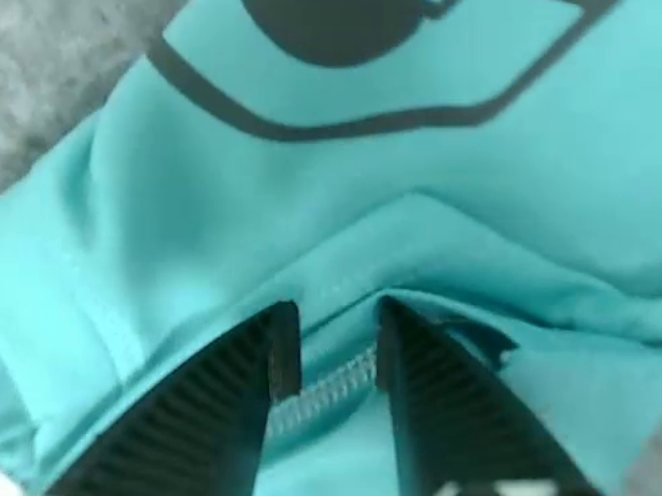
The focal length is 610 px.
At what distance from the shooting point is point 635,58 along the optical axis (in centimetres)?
11.6

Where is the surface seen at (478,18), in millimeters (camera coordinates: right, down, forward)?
(28, -43, 114)

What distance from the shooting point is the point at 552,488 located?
3.15 inches

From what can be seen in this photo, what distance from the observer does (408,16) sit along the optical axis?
0.114 metres

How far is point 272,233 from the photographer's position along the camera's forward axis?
0.415 feet

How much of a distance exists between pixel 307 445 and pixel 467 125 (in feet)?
0.253

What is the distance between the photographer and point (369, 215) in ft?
0.415

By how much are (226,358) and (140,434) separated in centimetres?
2.1

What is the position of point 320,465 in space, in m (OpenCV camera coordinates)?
(-0.002, 0.049, 0.140)

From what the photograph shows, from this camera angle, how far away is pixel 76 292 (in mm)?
126

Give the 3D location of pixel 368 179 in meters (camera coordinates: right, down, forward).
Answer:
(0.008, -0.014, 0.124)

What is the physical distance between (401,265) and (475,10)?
0.052 meters

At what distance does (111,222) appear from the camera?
0.122 metres

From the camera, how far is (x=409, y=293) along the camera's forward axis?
128 mm

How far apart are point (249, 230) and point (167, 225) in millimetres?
17

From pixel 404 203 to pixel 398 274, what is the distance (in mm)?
15

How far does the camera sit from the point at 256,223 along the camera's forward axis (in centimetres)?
12.6

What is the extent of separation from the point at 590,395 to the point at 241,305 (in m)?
0.076
